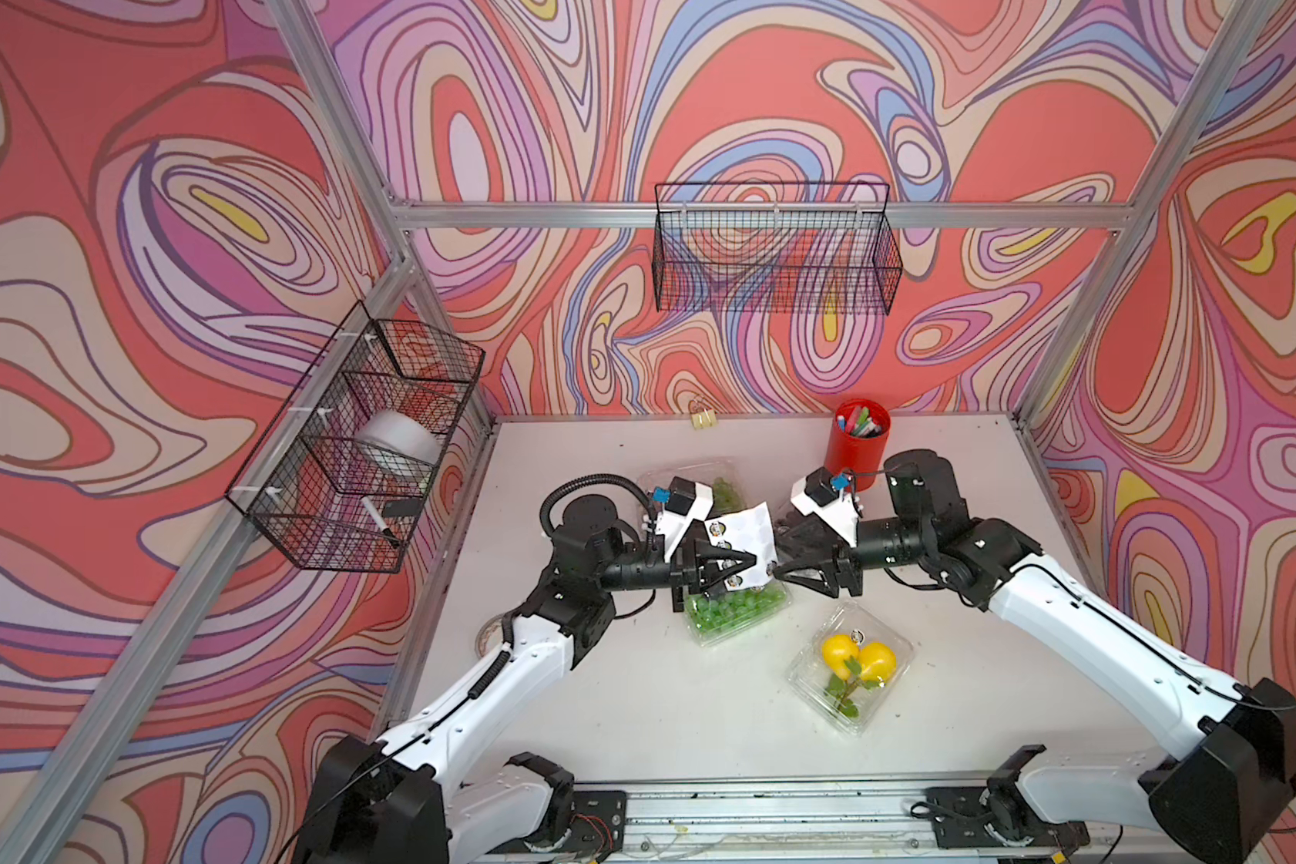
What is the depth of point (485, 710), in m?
0.475
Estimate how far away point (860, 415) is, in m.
1.056
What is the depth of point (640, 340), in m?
1.115
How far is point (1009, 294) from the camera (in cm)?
103.9
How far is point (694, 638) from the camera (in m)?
0.857
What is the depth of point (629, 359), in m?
1.160
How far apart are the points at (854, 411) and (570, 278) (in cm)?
57.3
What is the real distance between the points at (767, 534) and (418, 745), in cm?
38.9
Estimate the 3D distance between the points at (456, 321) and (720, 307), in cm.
49.9
